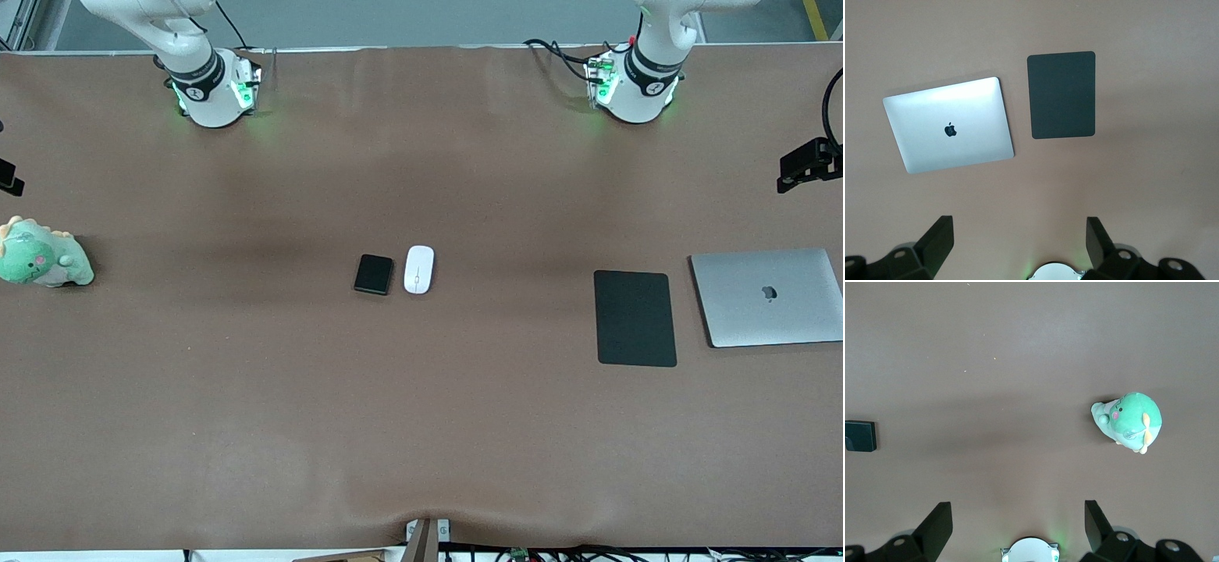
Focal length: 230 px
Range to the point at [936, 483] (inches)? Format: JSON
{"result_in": 26.2}
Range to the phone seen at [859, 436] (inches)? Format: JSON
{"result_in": 23.6}
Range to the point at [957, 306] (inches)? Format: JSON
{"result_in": 21.3}
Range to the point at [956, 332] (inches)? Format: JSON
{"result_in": 21.9}
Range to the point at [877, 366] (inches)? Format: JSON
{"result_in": 22.4}
